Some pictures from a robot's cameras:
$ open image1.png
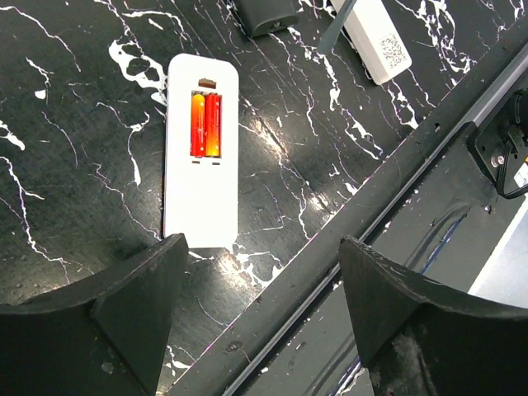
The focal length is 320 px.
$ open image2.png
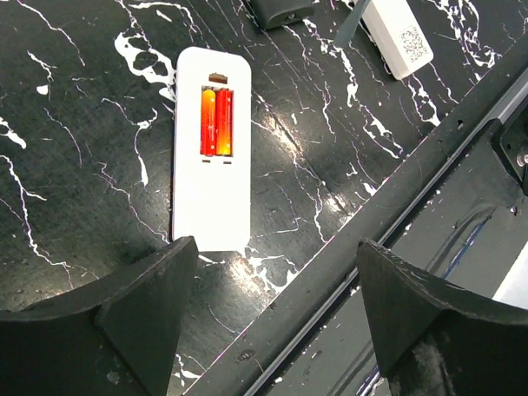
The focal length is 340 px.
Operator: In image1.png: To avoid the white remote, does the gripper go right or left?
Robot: left
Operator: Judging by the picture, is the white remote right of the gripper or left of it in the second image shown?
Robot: right
